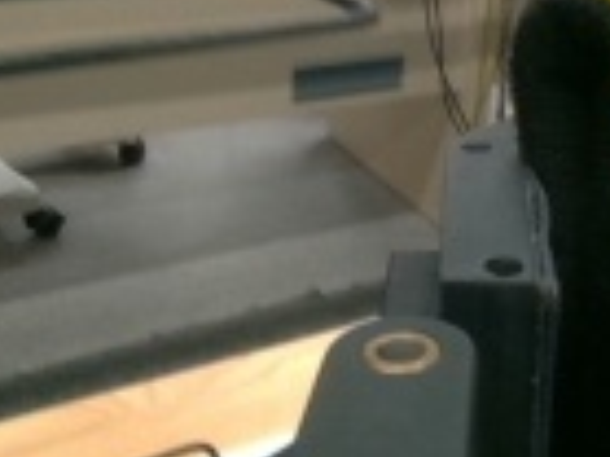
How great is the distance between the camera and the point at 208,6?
1494 mm

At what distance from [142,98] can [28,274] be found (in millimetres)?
446

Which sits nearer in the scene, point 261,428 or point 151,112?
point 261,428

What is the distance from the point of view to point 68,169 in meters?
2.154

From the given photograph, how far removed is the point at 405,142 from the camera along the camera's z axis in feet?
6.490

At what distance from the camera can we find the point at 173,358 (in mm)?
1580

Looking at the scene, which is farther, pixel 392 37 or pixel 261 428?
pixel 392 37

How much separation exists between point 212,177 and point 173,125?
0.568m

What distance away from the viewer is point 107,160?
218.9 centimetres

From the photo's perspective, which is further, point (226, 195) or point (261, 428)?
point (226, 195)

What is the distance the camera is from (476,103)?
68.33 inches

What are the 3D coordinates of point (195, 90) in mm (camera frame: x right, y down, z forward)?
(-167, -221, 1550)

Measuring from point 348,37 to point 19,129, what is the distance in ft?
1.741

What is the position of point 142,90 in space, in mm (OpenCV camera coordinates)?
(-241, -214, 1514)

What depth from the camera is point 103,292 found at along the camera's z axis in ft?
5.719

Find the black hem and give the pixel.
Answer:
[585,151]

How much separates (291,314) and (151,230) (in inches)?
15.25

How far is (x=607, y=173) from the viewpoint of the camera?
0.270 ft
